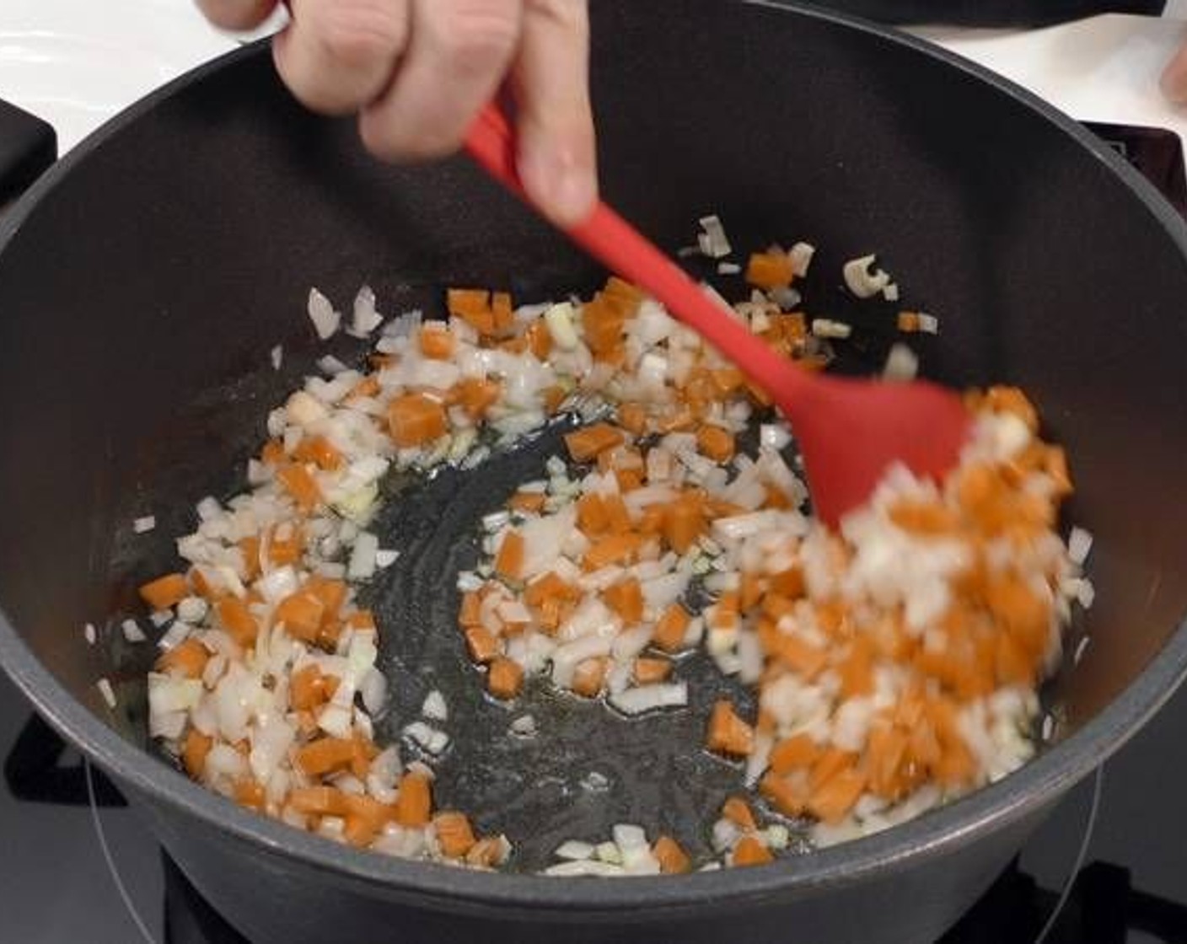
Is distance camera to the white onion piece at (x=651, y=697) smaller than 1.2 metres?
Yes
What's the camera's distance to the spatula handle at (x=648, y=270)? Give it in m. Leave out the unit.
0.638
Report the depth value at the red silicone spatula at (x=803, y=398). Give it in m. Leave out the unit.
0.654
